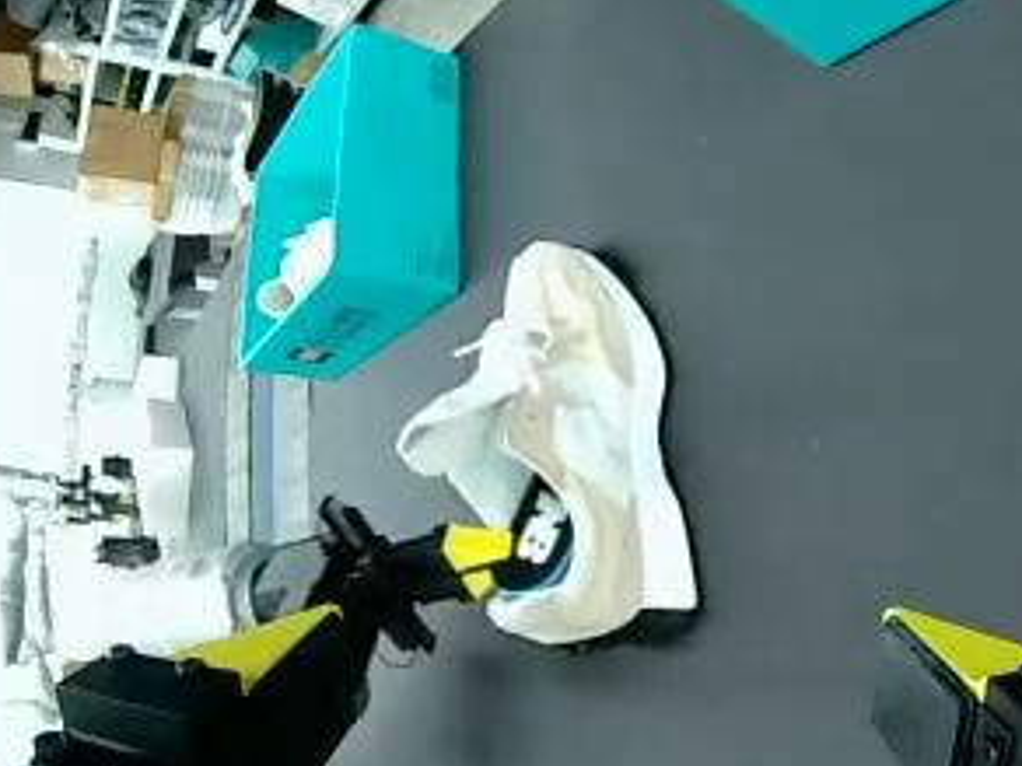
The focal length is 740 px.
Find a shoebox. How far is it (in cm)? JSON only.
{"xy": [362, 159], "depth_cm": 67.2}
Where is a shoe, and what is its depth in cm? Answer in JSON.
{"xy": [547, 438], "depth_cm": 43.1}
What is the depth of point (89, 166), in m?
2.285
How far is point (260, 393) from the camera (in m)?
1.351
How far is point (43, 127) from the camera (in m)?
3.768
